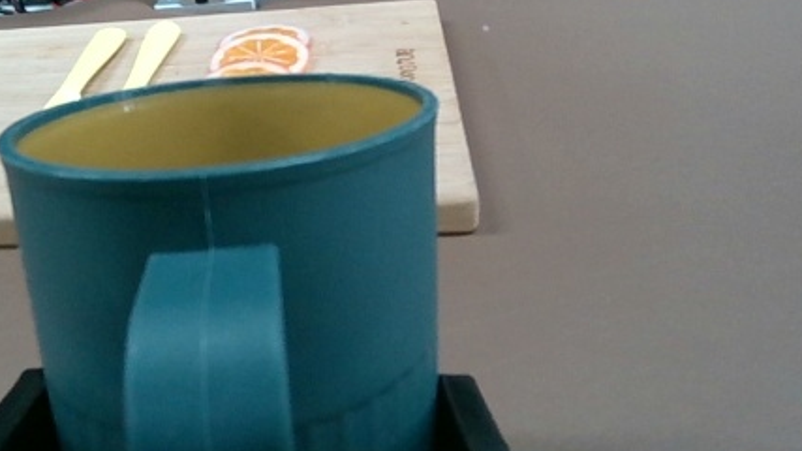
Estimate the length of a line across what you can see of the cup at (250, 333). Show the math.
Physical size: about 6.7 cm
Endpoints: (38, 333), (436, 333)
Size in pixels = 436 - 38 = 398 px
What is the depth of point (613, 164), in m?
0.328
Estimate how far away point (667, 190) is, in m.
0.305
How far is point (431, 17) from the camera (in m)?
0.463
